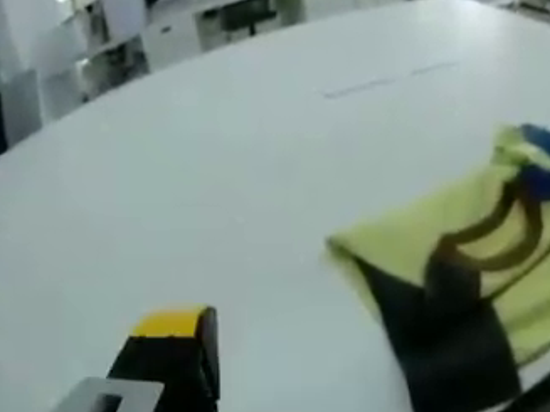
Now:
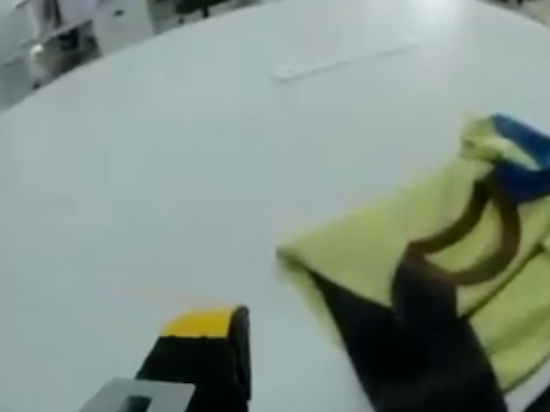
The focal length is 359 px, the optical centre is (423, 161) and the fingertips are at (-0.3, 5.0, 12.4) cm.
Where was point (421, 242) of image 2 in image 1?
[453, 234]
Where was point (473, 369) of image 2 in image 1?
[492, 345]
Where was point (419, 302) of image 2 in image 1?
[448, 285]
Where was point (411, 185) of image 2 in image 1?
[447, 186]
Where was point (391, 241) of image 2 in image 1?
[427, 233]
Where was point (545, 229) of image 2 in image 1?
out of view
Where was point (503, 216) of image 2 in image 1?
[528, 212]
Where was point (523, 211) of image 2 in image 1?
[545, 208]
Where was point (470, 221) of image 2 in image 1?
[498, 217]
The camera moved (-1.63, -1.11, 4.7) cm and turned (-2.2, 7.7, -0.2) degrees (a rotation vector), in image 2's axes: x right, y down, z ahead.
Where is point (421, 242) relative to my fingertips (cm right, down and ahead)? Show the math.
In image 1: (453, 234)
Lens distortion: small
With the camera's turn undone = (453, 234) rotated by (2.2, -7.7, 0.2) degrees = (404, 220)
Parallax in y = 220 − 242 = -22 px
Pixels from centre = 220 − 161 = 59 px
Depth = (focal length × move down − pixels from centre × move ahead) / parallax = (359 × (-1.11) − 59 × 4.7) / (-22) = (-398.49 − 277.3) / (-22) = -675.79 / (-22) = 30.7 cm
Right of the camera ≈ -0.2 cm
Down from the camera ≈ 7.1 cm
Offset = (right, down, depth) − fingertips = (-0.2, 7.1, 30.7) − (-0.3, 5.0, 12.4) = (0.1, 2.1, 18.3) cm
Is that point where the fingertips would close? no
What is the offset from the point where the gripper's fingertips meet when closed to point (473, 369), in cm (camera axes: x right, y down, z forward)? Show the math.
In image 1: (492, 345)
Lens distortion: too large to triangulate
Depth ≈ 22.7 cm
Right of the camera ≈ 3.6 cm
Down from the camera ≈ 15.1 cm
Offset = (right, down, depth) − fingertips = (3.6, 15.1, 22.7) − (-0.3, 5.0, 12.4) = (3.9, 10.1, 10.3) cm
Is that point where the fingertips would close? no
